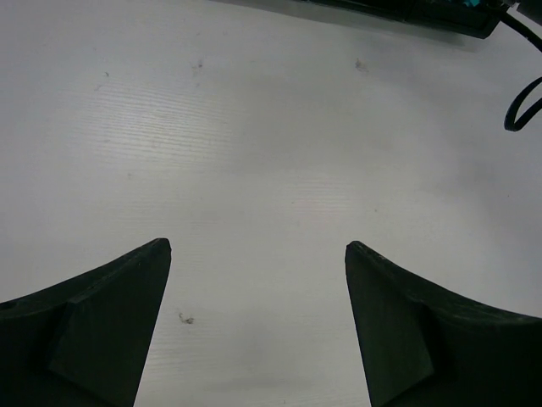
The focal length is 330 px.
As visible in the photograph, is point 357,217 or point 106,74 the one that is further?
point 357,217

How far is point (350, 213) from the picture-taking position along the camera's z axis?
1.298 feet

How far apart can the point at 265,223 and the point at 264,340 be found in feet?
0.43

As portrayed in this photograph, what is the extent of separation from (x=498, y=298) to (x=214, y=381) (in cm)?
38.2

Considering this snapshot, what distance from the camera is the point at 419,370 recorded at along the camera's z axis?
0.07 meters

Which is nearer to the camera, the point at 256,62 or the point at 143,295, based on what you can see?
the point at 143,295

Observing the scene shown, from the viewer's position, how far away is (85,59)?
33.5cm

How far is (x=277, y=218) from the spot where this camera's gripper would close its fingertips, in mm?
227

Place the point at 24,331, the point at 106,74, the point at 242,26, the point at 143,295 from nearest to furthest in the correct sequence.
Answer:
the point at 24,331
the point at 143,295
the point at 106,74
the point at 242,26

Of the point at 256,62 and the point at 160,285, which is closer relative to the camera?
the point at 160,285

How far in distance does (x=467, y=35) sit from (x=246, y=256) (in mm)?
387

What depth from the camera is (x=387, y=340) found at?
9.5 cm

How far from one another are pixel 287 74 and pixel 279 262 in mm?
217

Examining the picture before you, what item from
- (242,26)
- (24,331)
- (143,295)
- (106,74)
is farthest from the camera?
(242,26)

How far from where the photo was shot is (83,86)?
334mm

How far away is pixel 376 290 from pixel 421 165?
14.27 inches

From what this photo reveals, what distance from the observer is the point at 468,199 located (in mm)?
434

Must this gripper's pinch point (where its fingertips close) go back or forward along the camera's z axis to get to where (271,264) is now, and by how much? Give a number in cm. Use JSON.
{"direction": "forward", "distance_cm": 22.3}

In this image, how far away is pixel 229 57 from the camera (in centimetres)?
36.9

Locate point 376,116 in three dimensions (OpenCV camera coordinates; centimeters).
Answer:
(13.5, -11.4, 40.7)

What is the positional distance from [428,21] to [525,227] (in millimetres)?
306

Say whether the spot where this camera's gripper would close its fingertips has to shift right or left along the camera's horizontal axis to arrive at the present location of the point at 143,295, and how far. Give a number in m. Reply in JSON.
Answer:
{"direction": "left", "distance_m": 0.039}

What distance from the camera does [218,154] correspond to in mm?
363

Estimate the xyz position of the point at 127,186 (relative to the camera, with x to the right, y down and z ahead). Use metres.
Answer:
(-0.144, -0.024, 0.341)

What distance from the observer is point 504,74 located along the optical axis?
45.3cm

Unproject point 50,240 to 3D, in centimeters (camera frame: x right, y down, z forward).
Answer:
(-21.4, 3.1, 32.4)

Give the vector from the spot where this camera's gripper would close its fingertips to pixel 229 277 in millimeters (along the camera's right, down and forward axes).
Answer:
(-35, 58, 213)
